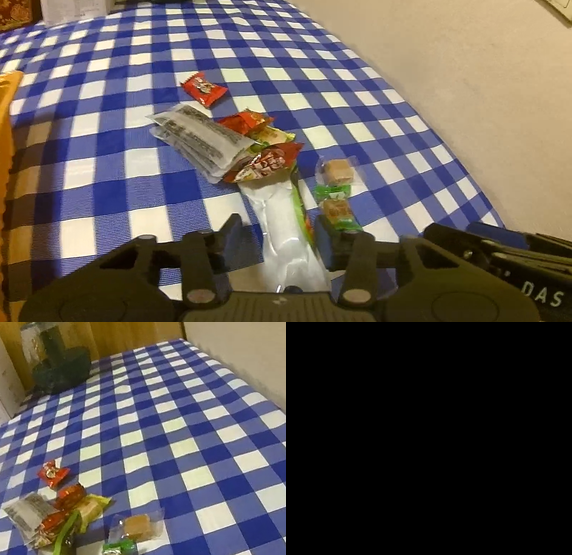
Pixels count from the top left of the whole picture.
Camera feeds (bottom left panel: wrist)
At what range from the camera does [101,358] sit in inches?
28.85

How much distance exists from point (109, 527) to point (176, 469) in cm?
9.1

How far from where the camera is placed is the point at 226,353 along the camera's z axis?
51.4 centimetres

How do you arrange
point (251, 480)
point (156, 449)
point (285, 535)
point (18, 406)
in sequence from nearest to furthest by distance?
point (285, 535) < point (251, 480) < point (156, 449) < point (18, 406)

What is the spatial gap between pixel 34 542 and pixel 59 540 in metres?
0.04

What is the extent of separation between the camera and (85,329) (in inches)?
27.20

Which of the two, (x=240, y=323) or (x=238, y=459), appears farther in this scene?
(x=240, y=323)

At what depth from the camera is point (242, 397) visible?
0.40m

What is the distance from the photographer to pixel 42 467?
0.40 m

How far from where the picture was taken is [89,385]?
612 millimetres

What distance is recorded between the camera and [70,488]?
1.012 ft

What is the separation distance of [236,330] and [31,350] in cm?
37.9

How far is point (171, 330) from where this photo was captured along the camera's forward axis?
0.72 m

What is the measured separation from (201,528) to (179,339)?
1.882 feet

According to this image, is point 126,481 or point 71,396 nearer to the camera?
point 126,481

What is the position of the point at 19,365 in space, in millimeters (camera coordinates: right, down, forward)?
(-291, -181, 692)

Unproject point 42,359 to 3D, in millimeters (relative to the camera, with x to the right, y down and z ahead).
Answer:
(-200, -162, 594)
